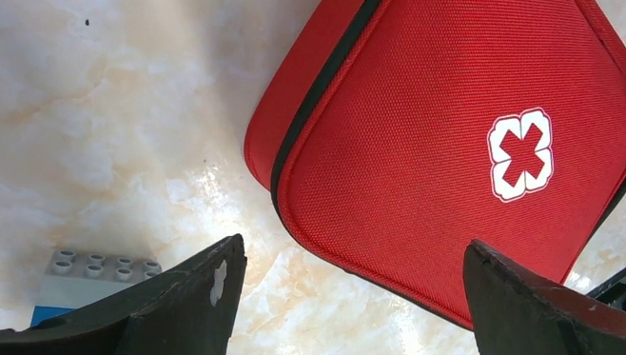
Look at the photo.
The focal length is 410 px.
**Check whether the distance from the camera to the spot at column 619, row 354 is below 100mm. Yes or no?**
yes

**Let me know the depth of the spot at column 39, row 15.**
237mm

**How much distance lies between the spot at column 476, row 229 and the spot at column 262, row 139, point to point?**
139mm

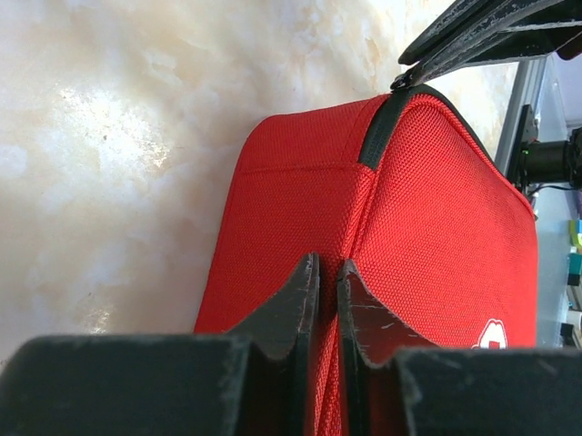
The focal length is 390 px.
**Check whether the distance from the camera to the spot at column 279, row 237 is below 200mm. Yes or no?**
yes

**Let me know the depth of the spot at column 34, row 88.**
151mm

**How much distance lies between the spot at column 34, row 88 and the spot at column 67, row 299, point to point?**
80mm

